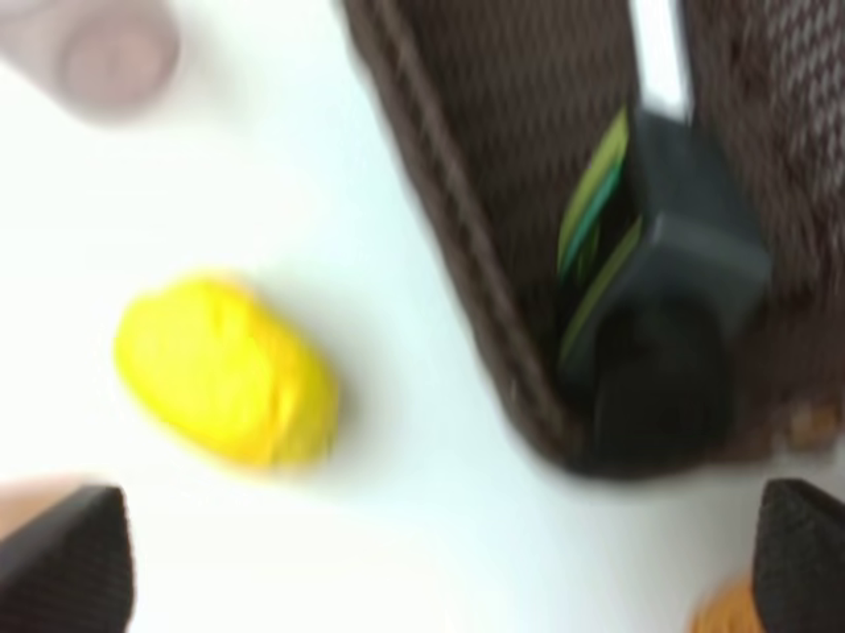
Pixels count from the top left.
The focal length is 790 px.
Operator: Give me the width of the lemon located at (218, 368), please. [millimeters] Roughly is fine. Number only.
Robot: 48
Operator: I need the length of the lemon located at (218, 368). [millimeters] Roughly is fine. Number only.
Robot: 79
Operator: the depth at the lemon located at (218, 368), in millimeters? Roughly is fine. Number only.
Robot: 252
